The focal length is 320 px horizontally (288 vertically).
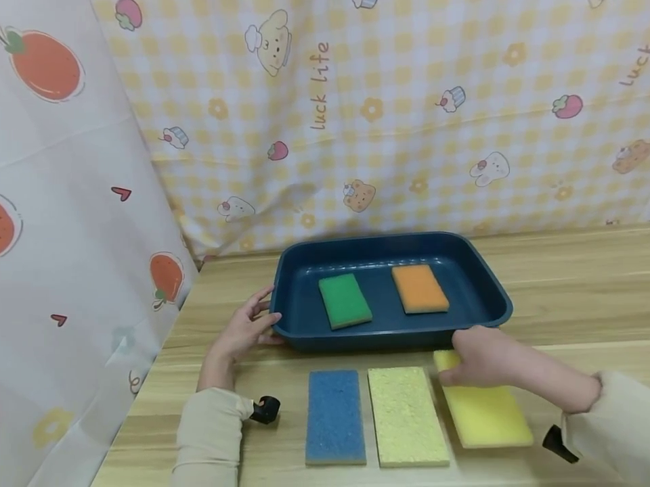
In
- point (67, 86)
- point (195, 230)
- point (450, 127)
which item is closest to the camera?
point (67, 86)

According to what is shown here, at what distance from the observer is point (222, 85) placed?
462 millimetres

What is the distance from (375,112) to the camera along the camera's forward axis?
0.52 metres

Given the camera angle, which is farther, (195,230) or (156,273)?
(195,230)

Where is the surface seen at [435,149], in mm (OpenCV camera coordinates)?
(194, -184, 556)

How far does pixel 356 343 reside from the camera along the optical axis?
47.6 cm

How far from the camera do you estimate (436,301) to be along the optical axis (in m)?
0.51

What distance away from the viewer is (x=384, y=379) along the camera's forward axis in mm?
423

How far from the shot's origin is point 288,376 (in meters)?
0.45

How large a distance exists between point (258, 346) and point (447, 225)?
0.45 m

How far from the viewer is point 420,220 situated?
64.5 centimetres

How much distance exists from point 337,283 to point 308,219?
0.17m

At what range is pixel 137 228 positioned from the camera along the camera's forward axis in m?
0.51

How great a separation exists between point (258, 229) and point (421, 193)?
13.59 inches

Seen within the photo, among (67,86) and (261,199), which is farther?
(261,199)

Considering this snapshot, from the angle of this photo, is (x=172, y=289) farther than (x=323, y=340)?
Yes

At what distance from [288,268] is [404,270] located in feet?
0.76

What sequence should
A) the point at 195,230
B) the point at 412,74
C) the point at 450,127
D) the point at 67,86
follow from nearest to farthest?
the point at 67,86
the point at 412,74
the point at 450,127
the point at 195,230

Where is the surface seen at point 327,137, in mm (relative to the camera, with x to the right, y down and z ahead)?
(4, -209, 561)

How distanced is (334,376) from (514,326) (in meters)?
0.30

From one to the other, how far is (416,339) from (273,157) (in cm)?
40.8

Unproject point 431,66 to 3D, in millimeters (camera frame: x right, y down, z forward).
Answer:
(158, -293, 471)

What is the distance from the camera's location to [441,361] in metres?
0.40
